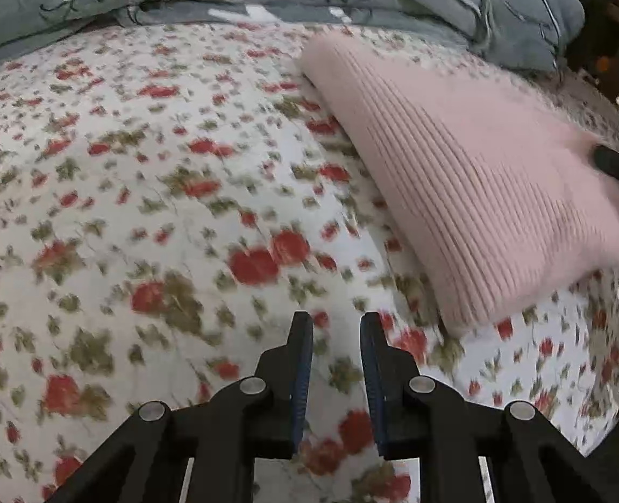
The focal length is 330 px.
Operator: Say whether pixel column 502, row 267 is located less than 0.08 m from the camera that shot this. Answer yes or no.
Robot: no
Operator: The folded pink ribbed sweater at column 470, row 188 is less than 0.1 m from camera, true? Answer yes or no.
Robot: no
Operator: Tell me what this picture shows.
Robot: A black two-fingered gripper is over a white cloth printed with red flowers and green leaves, with a pink ribbed piece of fabric lying on it and grey-blue fabric at the back.
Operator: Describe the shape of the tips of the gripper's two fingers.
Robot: They are narrow, flat and upright, tapering slightly towards the top.
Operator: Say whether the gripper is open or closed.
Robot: Open, with a gap
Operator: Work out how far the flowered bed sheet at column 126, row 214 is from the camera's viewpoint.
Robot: 0.162 m
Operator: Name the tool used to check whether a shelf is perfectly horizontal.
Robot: A spirit level
